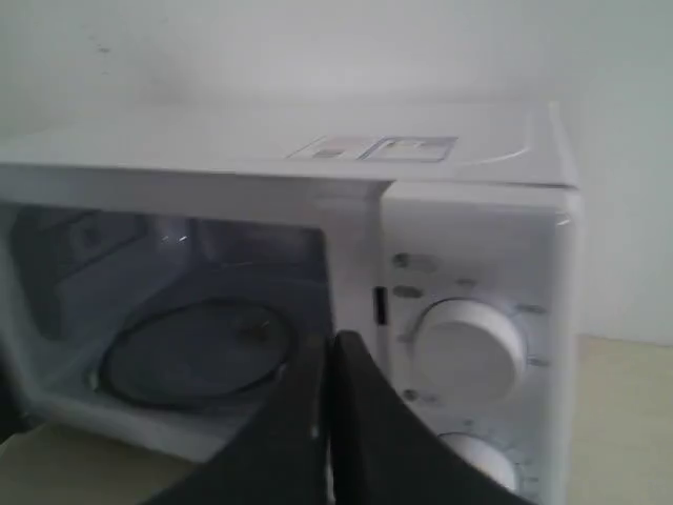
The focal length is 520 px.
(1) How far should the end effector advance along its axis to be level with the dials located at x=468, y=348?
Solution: Along where the gripper points, the separation between its tips and the dials located at x=468, y=348 is 3.5 inches.
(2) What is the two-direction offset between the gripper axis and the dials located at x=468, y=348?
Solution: The in-plane displacement from the gripper axis to the dials located at x=468, y=348 amounts to 2.3 inches right and 2.1 inches down.
